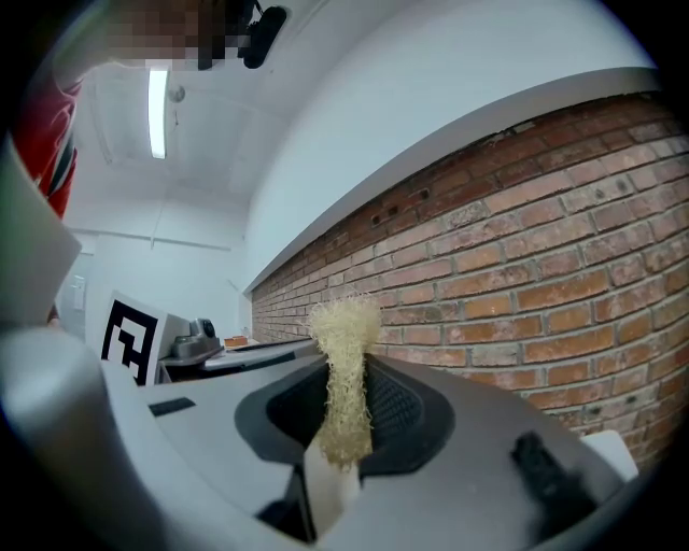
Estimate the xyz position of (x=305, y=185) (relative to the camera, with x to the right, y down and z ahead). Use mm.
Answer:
(-234, -489, 806)

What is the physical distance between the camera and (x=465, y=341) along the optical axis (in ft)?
1.110

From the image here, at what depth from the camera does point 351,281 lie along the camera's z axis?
0.673m

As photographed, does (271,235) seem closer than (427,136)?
No

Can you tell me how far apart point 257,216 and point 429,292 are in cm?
204.9

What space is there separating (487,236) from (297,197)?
90.5 centimetres

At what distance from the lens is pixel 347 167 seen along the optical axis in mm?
537

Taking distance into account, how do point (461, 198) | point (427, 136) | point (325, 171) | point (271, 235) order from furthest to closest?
point (271, 235) > point (325, 171) > point (461, 198) > point (427, 136)

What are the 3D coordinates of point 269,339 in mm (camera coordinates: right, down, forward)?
(-784, 644, 1471)

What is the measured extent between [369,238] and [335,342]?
0.557m

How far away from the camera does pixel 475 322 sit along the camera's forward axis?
329 millimetres

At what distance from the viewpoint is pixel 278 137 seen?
64.09 inches

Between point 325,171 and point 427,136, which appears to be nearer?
point 427,136

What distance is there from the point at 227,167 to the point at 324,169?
245.8 centimetres

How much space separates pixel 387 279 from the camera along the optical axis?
1.774 ft

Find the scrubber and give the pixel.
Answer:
(346, 324)

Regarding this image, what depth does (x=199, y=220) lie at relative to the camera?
78.95 inches

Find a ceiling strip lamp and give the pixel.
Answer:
[157,113]

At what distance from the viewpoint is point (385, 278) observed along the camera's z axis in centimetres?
54.5
